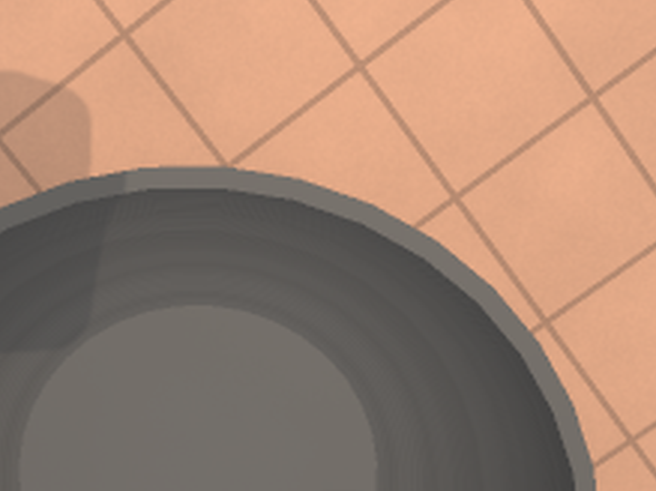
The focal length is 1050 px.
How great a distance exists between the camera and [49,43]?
17.1 cm

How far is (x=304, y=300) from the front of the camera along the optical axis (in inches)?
6.90

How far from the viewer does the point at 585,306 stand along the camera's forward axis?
0.621 ft

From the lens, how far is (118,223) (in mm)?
156

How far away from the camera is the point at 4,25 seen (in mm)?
170
